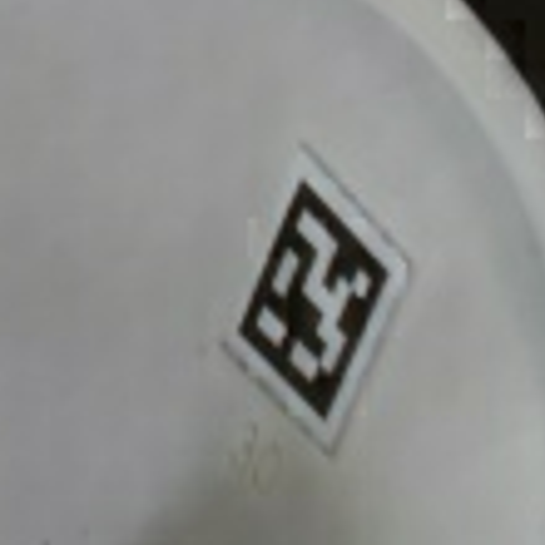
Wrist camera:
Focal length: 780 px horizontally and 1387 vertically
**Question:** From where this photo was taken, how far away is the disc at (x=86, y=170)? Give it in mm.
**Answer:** 132 mm

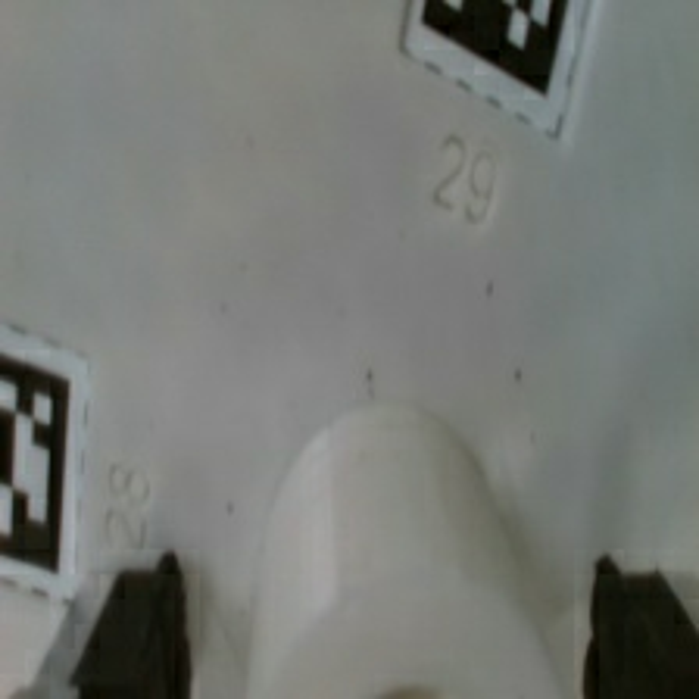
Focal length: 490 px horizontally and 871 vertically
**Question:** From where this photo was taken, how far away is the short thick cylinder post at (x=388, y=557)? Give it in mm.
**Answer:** 59 mm

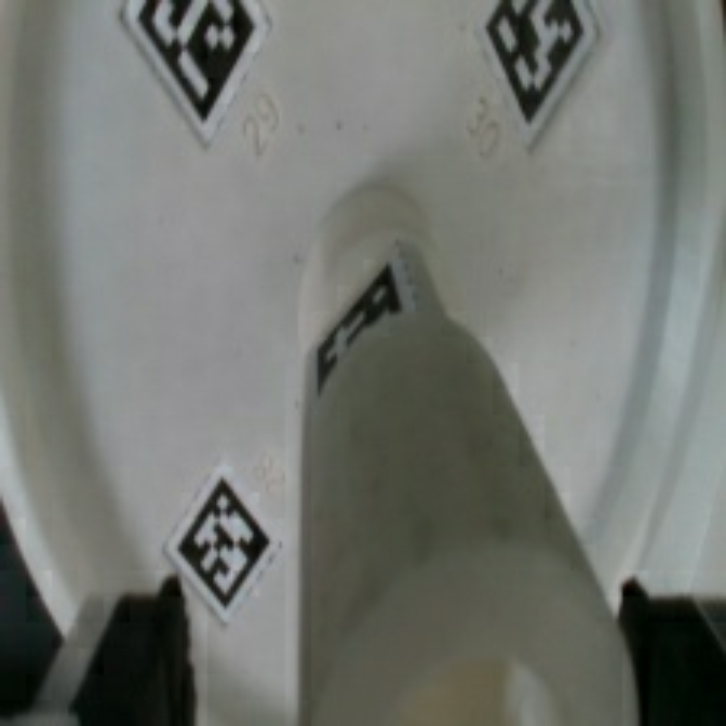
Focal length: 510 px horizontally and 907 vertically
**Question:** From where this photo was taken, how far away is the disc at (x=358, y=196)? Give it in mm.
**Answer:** 143 mm

